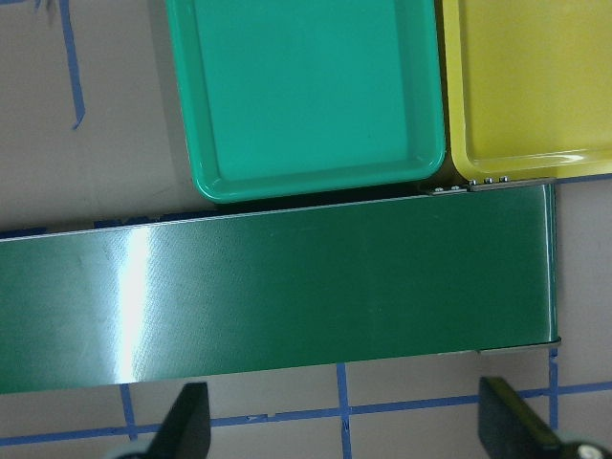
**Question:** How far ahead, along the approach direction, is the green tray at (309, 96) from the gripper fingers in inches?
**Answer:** I'd say 12.3 in.

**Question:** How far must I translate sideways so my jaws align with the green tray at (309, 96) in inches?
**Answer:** Roughly 0.5 in left for the green tray at (309, 96).

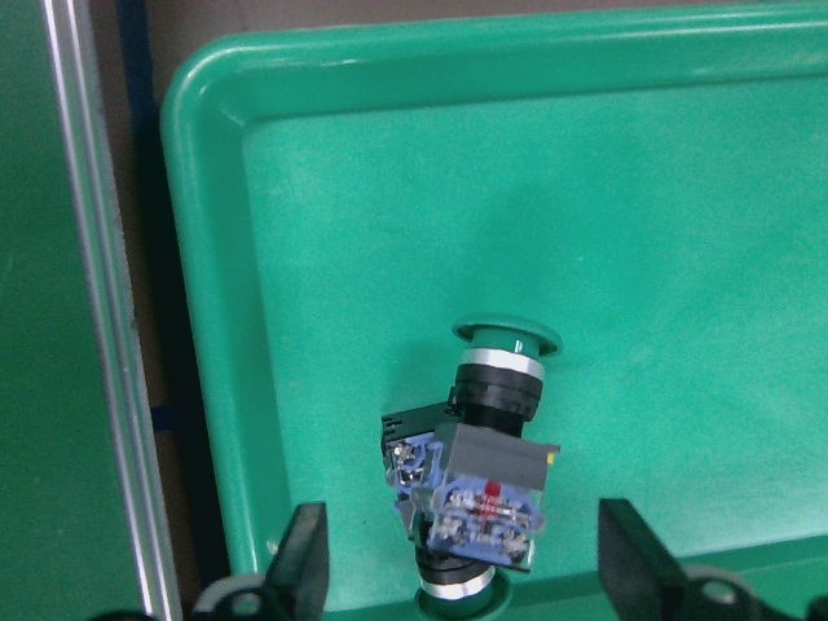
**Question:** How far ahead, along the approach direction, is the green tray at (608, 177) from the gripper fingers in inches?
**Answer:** I'd say 3.4 in.

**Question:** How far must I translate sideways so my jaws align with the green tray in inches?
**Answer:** Roughly 2.5 in right for the green tray.

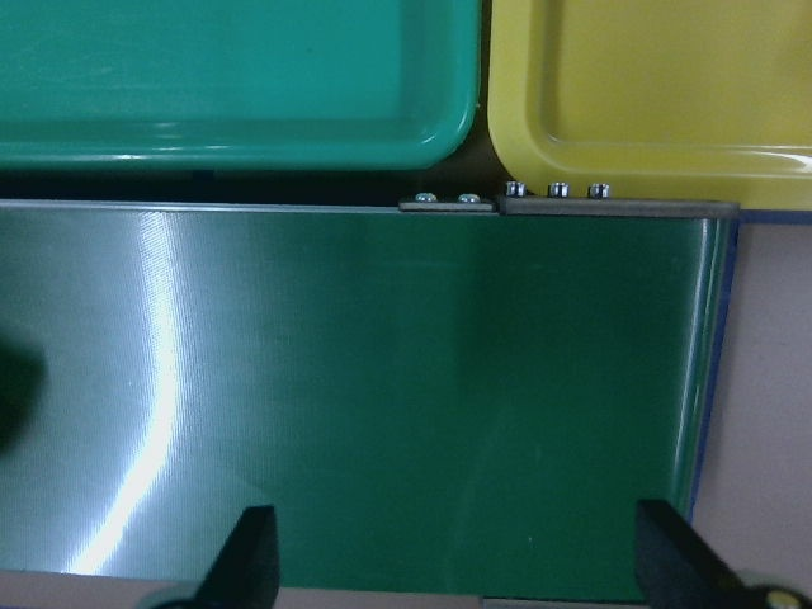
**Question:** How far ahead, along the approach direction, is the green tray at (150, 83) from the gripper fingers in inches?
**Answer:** I'd say 4.6 in.

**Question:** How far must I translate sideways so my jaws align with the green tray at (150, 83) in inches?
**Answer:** Roughly 5.0 in left for the green tray at (150, 83).

